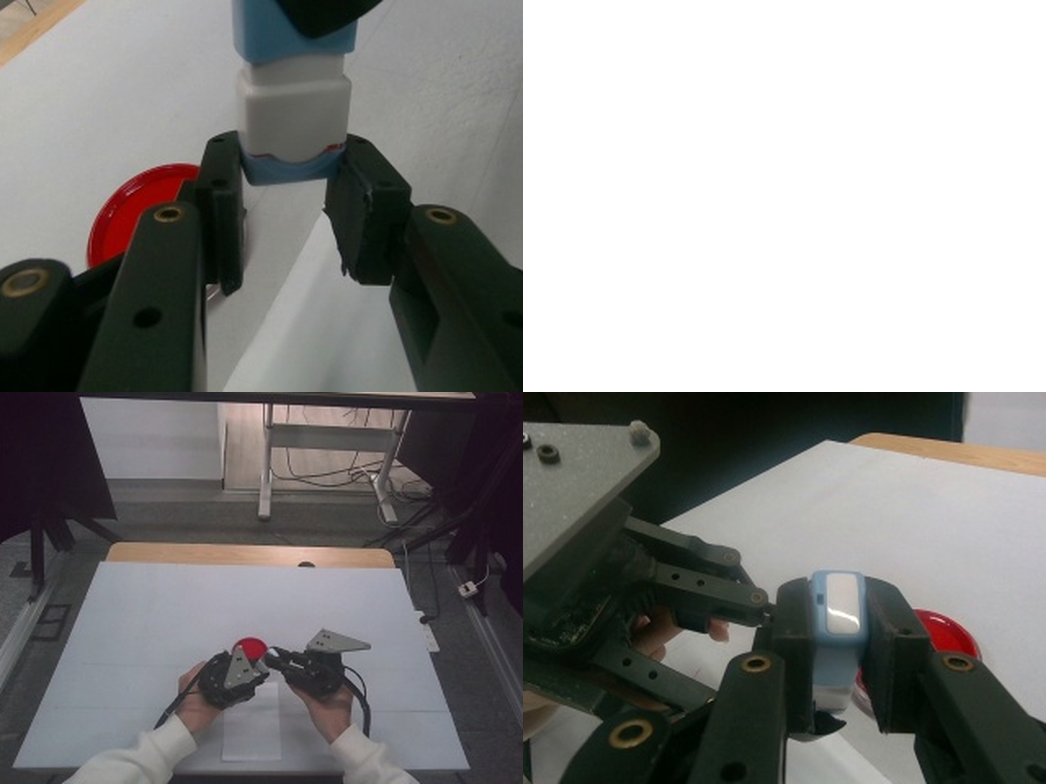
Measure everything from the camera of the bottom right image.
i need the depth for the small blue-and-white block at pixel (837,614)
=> 8.9 cm
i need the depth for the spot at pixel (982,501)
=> 33.9 cm
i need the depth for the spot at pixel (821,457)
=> 53.2 cm
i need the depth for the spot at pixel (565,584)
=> 10.9 cm
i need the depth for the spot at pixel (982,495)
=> 34.7 cm
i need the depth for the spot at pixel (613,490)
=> 9.4 cm
